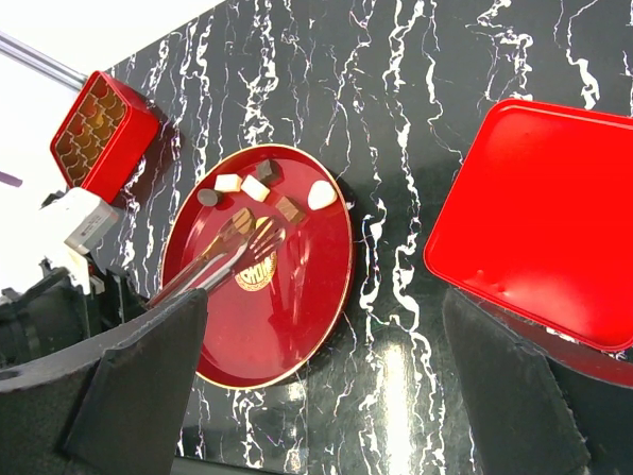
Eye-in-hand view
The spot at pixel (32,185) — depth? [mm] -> Around 843 millimeters
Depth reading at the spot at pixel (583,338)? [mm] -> Around 323 millimeters
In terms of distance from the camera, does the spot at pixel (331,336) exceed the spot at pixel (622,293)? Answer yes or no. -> Yes
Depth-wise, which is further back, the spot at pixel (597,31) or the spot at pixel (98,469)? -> The spot at pixel (597,31)
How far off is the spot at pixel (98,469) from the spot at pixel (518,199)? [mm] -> Around 384 millimeters
